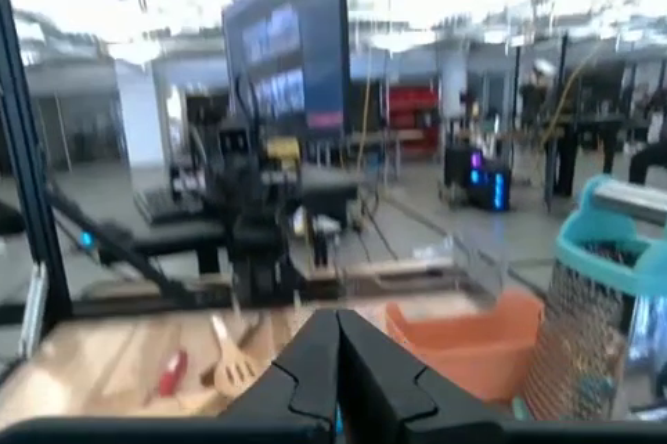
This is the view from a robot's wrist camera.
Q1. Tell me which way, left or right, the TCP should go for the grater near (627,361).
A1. For the grater near (627,361), it's right.

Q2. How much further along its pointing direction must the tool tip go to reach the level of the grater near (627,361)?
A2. The grater near (627,361) is 18.7 cm ahead.

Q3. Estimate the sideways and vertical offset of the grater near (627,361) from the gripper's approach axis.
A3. Move 23.8 cm to the right and 13.8 cm down.

